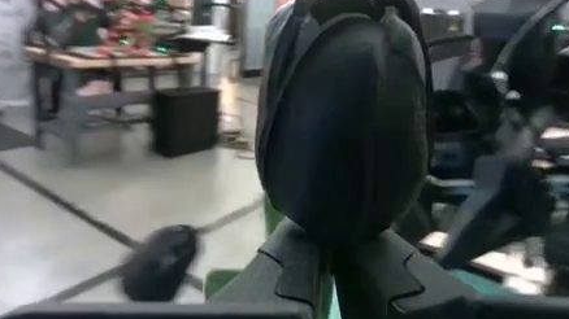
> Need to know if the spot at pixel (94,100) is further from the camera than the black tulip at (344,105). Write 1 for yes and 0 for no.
1
